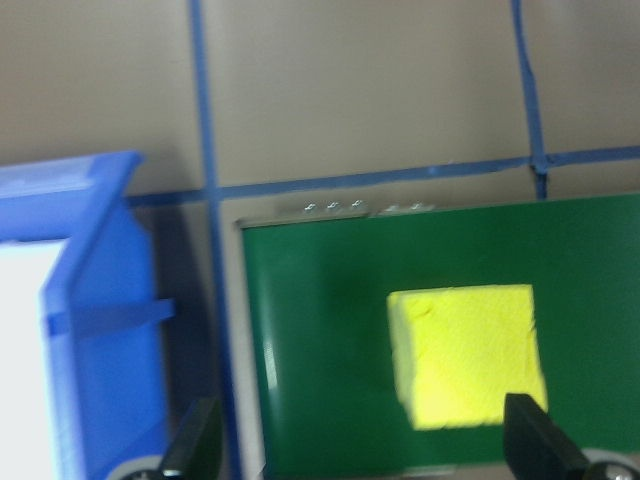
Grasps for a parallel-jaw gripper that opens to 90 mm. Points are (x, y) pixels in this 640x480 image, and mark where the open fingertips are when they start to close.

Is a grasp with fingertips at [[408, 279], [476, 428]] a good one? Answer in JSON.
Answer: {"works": true}

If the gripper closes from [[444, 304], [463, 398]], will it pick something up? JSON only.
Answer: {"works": false, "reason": "too_narrow"}

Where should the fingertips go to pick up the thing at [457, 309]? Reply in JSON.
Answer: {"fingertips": [[380, 360], [543, 339]]}

